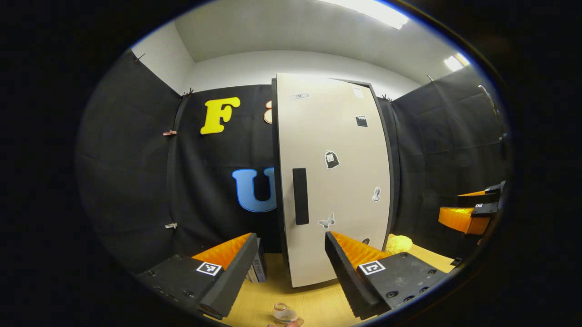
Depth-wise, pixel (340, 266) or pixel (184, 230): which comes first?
Pixel (340, 266) is nearer the lens.
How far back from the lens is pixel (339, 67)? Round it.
It's about 44 inches away.
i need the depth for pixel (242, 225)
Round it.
Depth: 32 inches.
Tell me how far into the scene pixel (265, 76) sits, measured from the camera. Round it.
42 inches.
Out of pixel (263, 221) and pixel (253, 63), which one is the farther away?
Pixel (253, 63), it's more distant.
